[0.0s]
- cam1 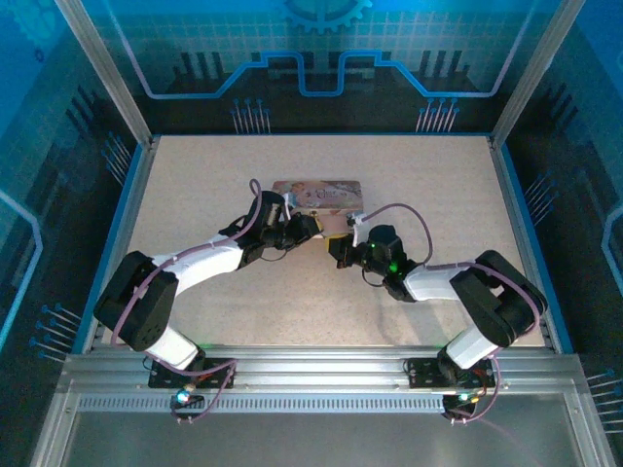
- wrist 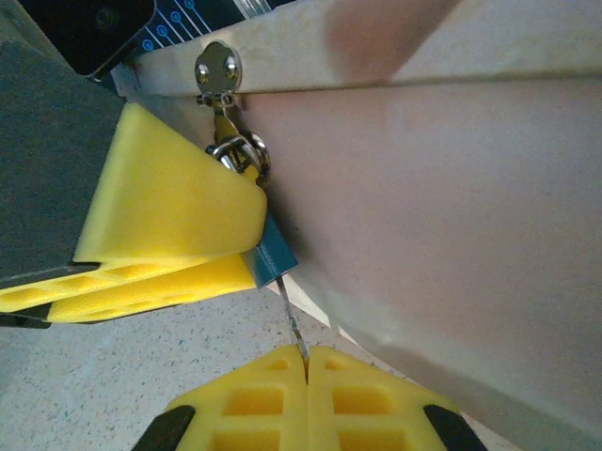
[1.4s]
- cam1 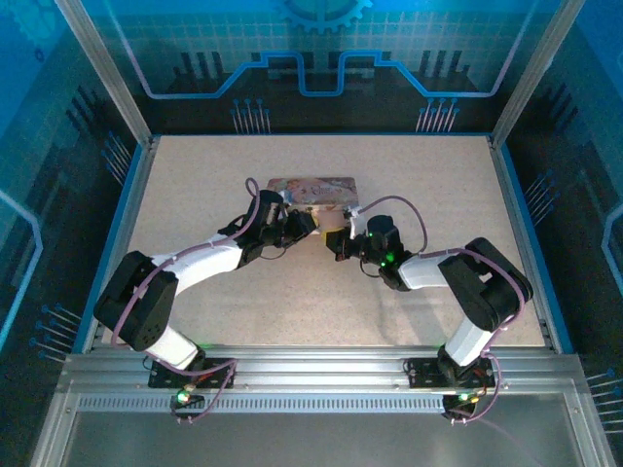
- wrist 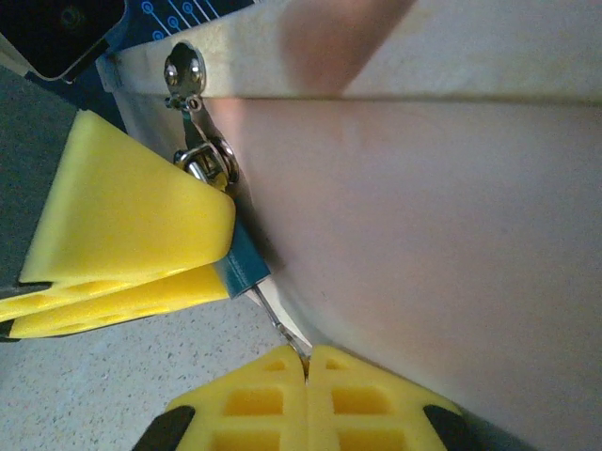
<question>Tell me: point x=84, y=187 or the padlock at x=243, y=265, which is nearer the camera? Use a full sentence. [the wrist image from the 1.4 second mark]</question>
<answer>Point x=84, y=187 and the padlock at x=243, y=265 differ in depth, and the closer of them is point x=84, y=187.</answer>
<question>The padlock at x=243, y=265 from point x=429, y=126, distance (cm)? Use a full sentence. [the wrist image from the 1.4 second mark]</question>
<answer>The straight-line distance between the padlock at x=243, y=265 and point x=429, y=126 is 5.8 cm.</answer>
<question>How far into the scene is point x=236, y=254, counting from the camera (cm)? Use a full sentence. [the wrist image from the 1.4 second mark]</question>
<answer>Point x=236, y=254 is at a depth of 9.0 cm.</answer>
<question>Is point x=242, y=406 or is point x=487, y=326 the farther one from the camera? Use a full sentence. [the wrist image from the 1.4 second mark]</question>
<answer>Of point x=242, y=406 and point x=487, y=326, the one farther from the camera is point x=242, y=406.</answer>
